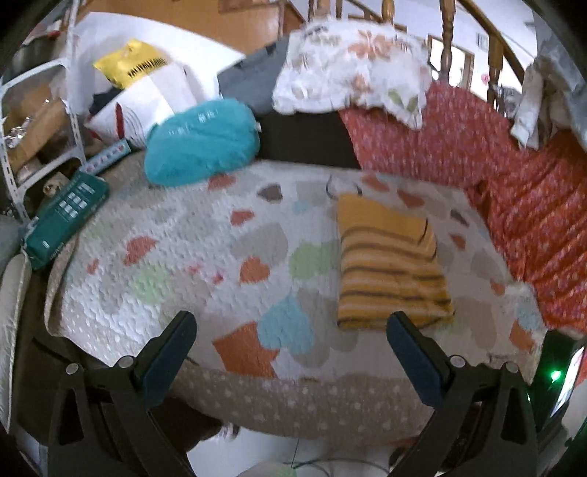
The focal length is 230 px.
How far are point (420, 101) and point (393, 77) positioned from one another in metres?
0.101

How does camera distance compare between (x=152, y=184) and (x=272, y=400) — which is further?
(x=152, y=184)

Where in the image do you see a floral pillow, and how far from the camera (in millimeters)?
(352, 70), 469 millimeters

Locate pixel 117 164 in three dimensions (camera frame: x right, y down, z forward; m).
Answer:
(-0.613, -0.288, 0.582)

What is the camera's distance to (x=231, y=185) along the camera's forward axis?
2.031 ft

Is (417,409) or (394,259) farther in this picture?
(394,259)

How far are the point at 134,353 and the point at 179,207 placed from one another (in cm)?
38.6

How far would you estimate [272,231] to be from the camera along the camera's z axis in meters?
0.487

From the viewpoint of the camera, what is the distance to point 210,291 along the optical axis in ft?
1.198

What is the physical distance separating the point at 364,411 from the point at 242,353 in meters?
0.196

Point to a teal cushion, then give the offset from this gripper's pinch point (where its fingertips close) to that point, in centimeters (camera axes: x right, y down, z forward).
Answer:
(202,141), offset (-25.8, -33.8, 44.0)

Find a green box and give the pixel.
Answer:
[64,217]

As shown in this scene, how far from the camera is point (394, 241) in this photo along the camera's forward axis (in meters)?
0.372

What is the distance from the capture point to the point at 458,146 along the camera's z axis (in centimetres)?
55.9

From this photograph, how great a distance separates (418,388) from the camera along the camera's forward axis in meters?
0.068

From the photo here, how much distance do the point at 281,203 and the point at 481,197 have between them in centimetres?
69.2

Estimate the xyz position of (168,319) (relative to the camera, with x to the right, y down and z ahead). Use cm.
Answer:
(-20.3, 12.1, 32.1)

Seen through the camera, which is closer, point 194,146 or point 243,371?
point 243,371

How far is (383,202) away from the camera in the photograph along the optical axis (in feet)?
1.882

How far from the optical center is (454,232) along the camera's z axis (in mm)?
510
